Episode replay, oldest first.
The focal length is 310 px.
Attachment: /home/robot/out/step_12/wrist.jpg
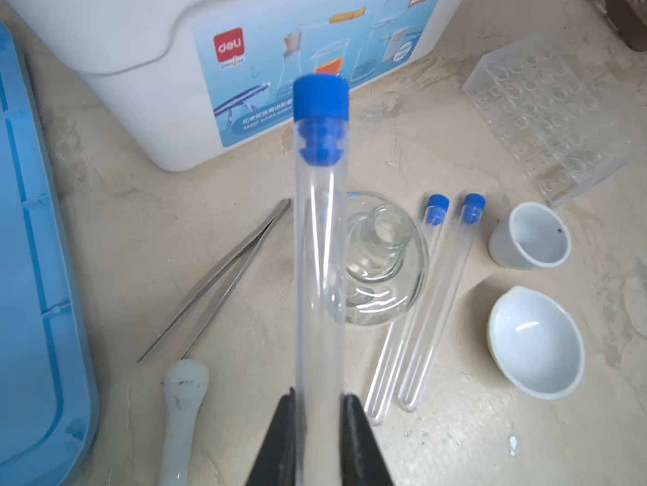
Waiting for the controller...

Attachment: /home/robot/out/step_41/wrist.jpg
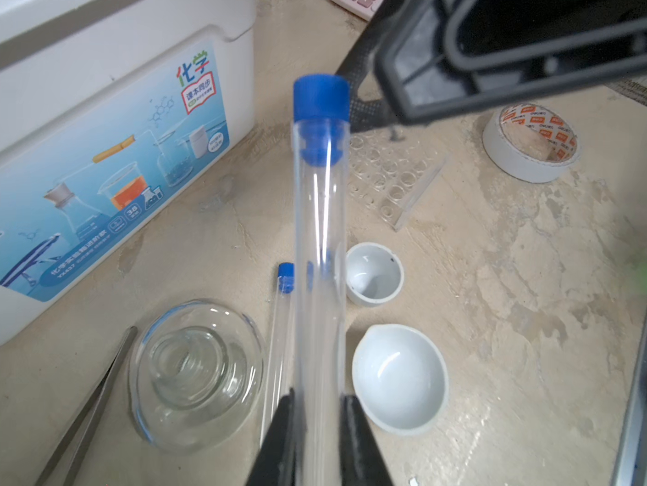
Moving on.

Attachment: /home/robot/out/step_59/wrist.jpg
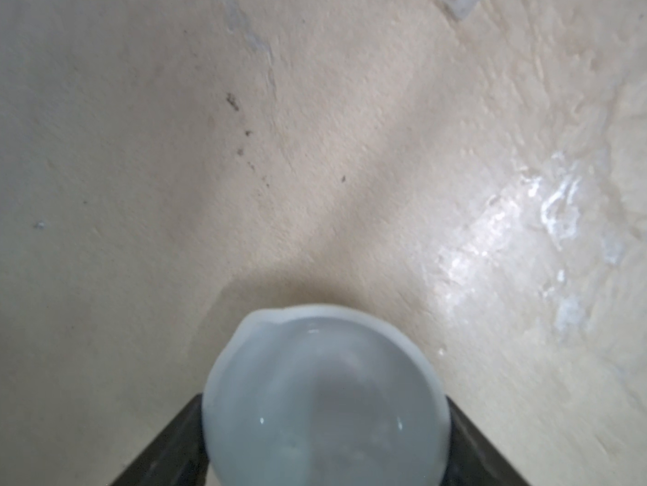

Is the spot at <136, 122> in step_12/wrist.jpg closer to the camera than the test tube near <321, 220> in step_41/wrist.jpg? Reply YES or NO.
NO
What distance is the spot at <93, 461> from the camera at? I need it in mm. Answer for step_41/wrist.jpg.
194
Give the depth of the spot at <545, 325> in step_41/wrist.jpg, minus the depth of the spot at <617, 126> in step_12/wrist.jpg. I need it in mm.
-46
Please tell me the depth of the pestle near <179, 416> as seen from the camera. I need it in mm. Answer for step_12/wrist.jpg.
173
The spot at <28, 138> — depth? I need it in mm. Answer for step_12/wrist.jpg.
226
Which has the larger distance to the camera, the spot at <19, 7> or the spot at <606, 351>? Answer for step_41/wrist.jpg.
spot at <606, 351>
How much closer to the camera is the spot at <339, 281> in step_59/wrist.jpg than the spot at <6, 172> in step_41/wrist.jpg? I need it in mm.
47
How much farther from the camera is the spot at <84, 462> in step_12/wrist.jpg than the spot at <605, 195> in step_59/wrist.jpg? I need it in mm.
85
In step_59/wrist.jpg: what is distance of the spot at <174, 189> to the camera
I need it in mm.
98
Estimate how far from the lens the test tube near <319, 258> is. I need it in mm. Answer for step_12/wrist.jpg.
84
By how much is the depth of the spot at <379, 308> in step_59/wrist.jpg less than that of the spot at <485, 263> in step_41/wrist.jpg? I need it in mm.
178
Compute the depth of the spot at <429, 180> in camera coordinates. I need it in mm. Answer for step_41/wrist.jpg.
314
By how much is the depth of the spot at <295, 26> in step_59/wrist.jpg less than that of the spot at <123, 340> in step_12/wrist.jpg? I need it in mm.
109
